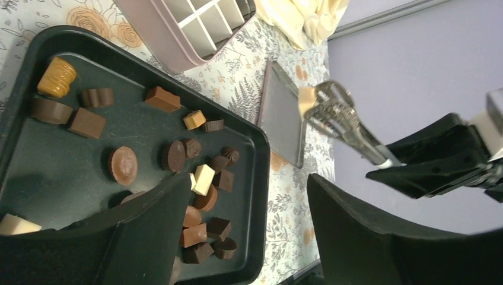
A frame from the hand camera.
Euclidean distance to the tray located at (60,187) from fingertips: 6.8 inches.
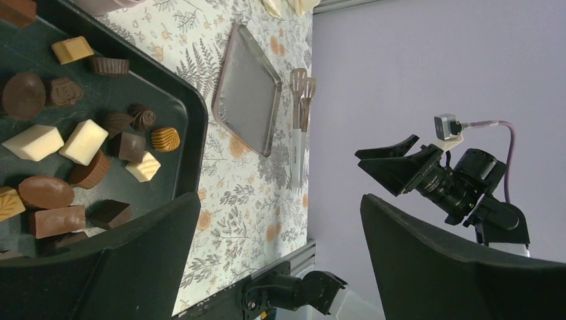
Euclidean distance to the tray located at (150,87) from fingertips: 10.0 inches.
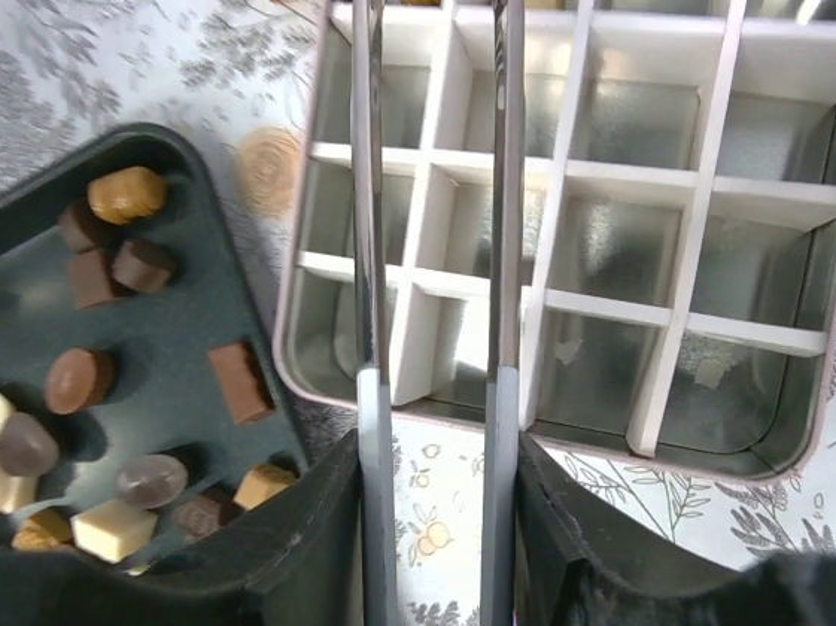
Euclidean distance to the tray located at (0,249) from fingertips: 11.7 inches.
